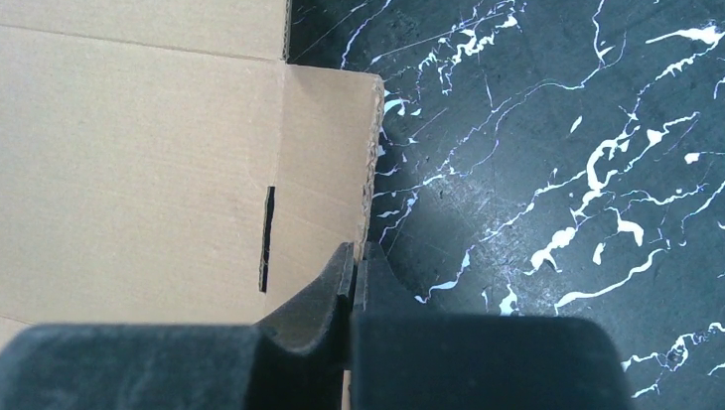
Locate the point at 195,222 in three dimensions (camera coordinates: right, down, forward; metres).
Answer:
(-0.095, 0.010, 0.248)

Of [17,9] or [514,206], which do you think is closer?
[514,206]

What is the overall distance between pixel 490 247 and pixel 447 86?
9.2cm

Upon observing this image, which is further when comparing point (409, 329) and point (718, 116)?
point (718, 116)

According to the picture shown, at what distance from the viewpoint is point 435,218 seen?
23.6 centimetres

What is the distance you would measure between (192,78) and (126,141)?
0.182ft

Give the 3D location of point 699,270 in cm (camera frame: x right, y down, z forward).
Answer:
(17.1, 3.3, 20.9)

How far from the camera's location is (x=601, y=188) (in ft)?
0.722

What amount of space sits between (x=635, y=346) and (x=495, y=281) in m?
0.077

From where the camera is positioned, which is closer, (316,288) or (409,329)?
(409,329)

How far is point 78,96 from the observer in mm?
253

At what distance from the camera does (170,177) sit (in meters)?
0.248

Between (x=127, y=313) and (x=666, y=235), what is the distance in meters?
0.308

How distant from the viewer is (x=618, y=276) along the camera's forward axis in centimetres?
21.6

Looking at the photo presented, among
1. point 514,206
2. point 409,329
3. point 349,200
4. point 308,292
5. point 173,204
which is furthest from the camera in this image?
point 173,204

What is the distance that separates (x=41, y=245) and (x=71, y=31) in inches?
5.13

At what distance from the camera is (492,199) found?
0.231 metres

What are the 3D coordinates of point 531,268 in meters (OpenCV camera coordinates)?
(0.090, 0.034, 0.225)

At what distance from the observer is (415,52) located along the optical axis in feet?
0.797

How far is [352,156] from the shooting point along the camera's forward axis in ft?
0.629

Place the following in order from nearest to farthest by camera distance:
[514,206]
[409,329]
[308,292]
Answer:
[409,329] → [308,292] → [514,206]

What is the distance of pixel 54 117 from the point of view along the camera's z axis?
10.17 inches
